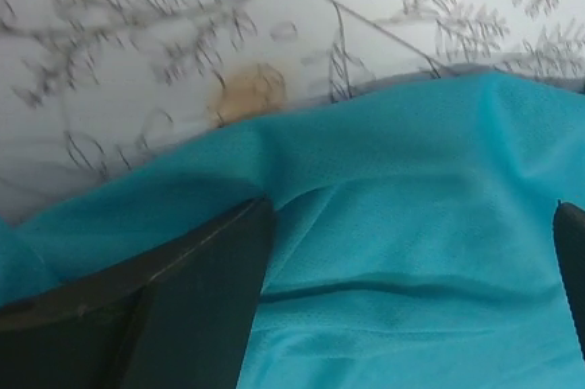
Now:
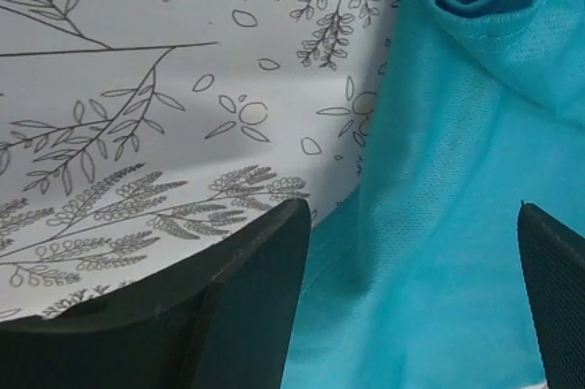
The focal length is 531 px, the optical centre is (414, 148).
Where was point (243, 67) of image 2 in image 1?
out of view
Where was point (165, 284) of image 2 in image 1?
on the gripper
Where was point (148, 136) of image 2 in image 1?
out of view
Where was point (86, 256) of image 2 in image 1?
out of view
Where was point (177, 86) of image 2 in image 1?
out of view
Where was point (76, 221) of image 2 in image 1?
out of view
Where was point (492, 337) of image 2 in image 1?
out of view
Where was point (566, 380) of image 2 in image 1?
on the gripper
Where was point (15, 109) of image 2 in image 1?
out of view
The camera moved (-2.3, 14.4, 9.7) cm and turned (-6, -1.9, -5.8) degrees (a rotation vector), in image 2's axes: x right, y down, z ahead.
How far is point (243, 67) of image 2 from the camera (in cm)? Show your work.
In image 1: out of view, so can't triangulate
Depth by eye ≈ 14.5 cm
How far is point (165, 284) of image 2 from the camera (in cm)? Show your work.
In image 1: it moves with the camera, so can't triangulate
Depth by eye ≈ 8.5 cm
